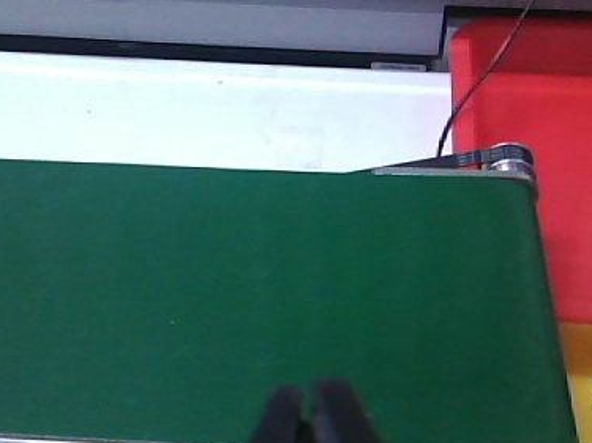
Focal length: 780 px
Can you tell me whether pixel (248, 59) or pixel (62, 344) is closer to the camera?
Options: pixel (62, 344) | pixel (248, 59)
pixel (62, 344)
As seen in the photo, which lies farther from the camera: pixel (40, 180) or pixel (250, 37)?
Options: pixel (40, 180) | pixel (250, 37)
pixel (250, 37)
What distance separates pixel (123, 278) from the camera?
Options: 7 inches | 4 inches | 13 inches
13 inches
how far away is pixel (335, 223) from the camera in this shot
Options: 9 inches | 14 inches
14 inches
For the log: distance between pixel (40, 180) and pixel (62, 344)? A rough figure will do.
4 inches
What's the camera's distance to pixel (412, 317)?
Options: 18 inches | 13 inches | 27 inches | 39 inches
13 inches
